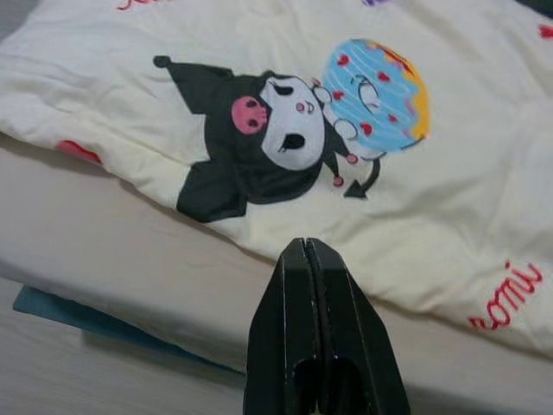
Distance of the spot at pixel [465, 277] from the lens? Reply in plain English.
The spot at pixel [465, 277] sits 30.3 centimetres from the camera.
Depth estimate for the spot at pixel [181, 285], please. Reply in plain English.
Along the camera's viewing axis, the spot at pixel [181, 285] is 33.2 centimetres out.
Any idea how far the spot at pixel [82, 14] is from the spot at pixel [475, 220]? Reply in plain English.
Measured in 3D, the distance from the spot at pixel [82, 14] to the spot at pixel [475, 220] is 47.7 centimetres.
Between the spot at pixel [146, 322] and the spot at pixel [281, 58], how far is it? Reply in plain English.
A string stretched from the spot at pixel [281, 58] to the spot at pixel [146, 322] would measure 31.1 centimetres.
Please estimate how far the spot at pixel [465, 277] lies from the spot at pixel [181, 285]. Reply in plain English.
The Euclidean distance from the spot at pixel [465, 277] to the spot at pixel [181, 285] measures 25.6 centimetres.
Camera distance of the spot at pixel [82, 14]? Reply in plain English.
The range from the camera to the spot at pixel [82, 14] is 40.2 centimetres.
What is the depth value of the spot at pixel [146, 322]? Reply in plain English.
Along the camera's viewing axis, the spot at pixel [146, 322] is 35.7 centimetres out.
